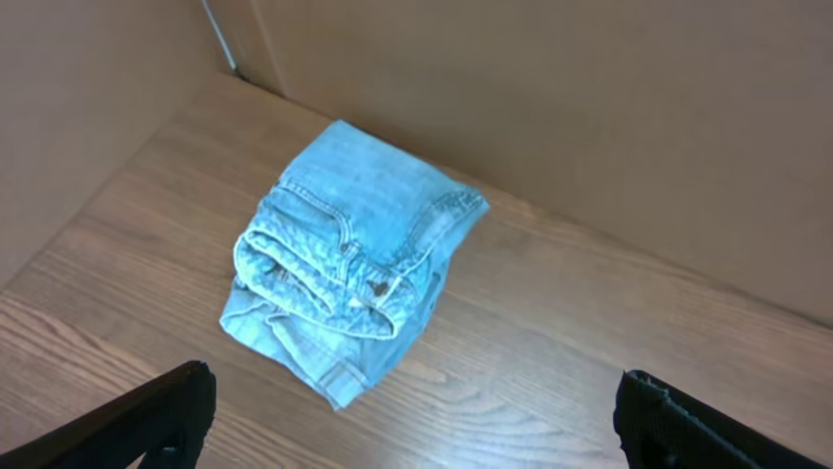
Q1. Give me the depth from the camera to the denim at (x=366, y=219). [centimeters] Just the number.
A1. 47.4

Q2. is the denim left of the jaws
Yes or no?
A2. Yes

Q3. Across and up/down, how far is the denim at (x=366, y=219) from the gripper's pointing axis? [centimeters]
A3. left: 5.8, then down: 12.0

